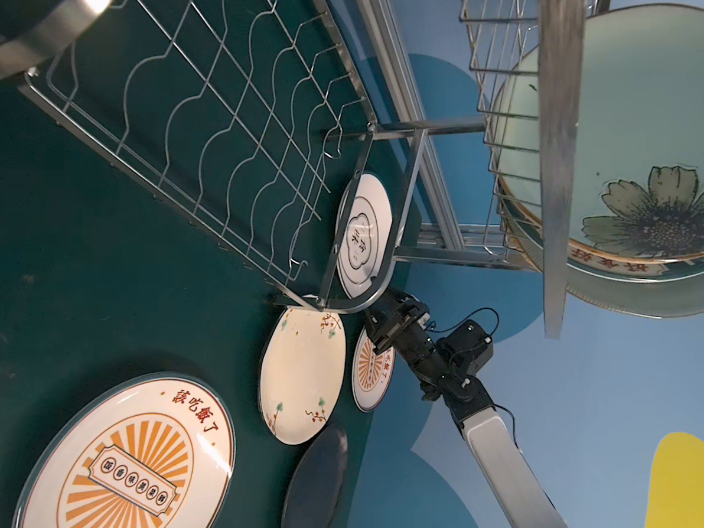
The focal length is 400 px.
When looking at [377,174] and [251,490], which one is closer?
[251,490]

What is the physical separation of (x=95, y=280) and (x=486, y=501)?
0.69m

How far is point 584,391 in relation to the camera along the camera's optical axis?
2.204 ft

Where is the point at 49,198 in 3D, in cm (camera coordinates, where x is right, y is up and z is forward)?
(-20.6, 3.9, 29.5)

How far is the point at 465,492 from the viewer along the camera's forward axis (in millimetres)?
685

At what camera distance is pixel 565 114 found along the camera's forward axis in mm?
135

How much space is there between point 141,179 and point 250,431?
30.9 cm

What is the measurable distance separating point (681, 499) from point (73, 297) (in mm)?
843

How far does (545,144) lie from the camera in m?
0.15

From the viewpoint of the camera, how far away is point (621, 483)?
0.60 m

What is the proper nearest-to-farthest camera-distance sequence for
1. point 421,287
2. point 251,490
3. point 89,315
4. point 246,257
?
point 89,315
point 246,257
point 251,490
point 421,287

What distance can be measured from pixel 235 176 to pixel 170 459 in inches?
10.55

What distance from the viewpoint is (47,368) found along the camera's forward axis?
0.29 meters

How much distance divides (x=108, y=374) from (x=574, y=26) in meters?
0.37

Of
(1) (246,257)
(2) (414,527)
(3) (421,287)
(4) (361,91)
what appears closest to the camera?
(1) (246,257)

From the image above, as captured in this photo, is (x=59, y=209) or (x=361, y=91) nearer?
(x=59, y=209)

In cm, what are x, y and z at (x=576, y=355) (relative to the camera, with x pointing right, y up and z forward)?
(42.1, -16.3, 69.9)

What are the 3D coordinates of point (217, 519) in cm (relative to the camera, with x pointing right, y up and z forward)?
(-15.5, -27.6, 43.4)

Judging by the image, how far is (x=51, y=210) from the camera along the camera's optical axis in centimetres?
29.6

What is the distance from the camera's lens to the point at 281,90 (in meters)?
0.47

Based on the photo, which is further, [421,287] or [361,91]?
[421,287]

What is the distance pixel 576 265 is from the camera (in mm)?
272
